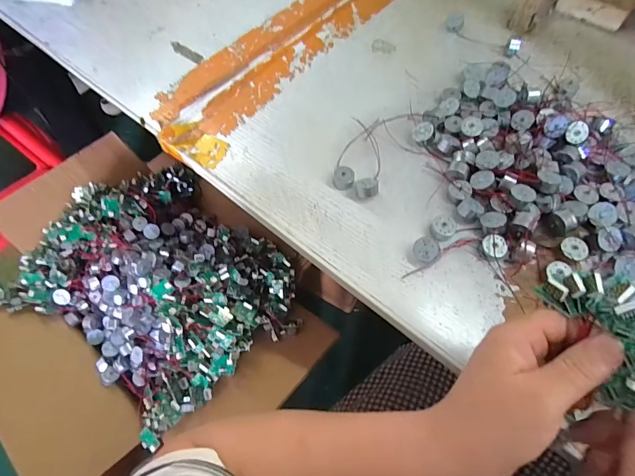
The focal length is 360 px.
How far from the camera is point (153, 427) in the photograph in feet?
1.548

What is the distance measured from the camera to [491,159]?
1.258ft

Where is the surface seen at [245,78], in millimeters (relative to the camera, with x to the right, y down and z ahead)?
(-97, -216, 491)

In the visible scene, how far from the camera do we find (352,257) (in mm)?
364

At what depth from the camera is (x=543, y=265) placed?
0.347 metres

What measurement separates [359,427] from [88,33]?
2.143 ft

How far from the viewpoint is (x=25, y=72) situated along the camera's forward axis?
861 millimetres

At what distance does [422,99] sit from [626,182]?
23.9 cm

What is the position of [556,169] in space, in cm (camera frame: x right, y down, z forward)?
(24.8, -7.1, 37.4)

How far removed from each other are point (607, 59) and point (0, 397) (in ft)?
3.010

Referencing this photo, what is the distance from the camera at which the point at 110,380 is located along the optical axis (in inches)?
20.39

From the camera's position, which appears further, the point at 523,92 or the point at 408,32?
the point at 408,32

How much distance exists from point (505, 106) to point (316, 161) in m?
0.226

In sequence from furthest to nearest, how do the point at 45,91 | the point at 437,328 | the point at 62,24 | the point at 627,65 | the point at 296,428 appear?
the point at 45,91, the point at 62,24, the point at 627,65, the point at 437,328, the point at 296,428

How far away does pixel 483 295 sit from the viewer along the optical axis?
34.1cm

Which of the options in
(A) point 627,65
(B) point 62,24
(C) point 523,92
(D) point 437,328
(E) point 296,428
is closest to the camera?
(E) point 296,428

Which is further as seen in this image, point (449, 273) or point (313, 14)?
point (313, 14)

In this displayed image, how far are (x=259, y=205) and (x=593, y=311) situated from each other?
0.302 m

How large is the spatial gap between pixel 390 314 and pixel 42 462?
1.637ft

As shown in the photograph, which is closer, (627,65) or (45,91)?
(627,65)

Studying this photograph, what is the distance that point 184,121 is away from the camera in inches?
17.98

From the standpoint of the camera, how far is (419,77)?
0.482 m

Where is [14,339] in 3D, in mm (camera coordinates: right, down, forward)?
(-449, 150, 536)
